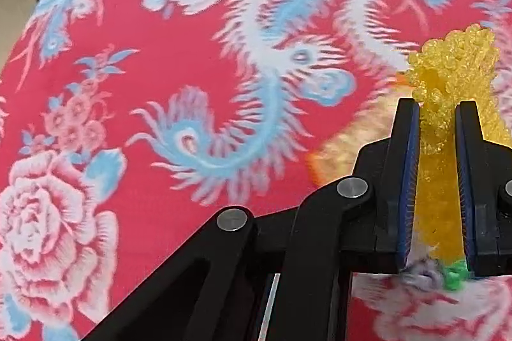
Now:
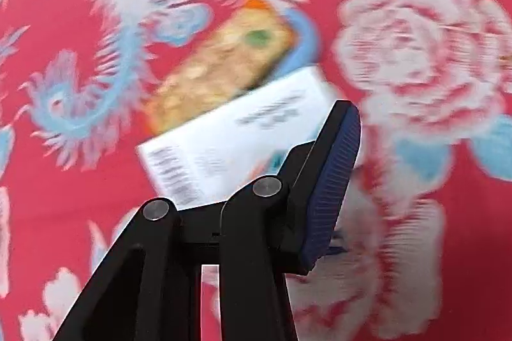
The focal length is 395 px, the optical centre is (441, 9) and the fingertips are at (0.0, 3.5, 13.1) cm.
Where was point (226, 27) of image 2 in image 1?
[381, 97]
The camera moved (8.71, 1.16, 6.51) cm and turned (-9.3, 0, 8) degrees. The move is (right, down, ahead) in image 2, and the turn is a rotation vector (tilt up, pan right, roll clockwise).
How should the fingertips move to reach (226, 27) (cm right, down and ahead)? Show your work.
Match in image 1: (381, 97)
Lens distortion: too large to triangulate
Estimated depth ≈ 18.9 cm
Right of the camera ≈ -11.5 cm
Down from the camera ≈ 0.9 cm
From the fingertips = (right, down, depth) - fingertips = (-11.5, 0.9, 18.9) - (0.0, 3.5, 13.1) = (-11.5, -2.6, 5.8) cm
Between the fingers? no
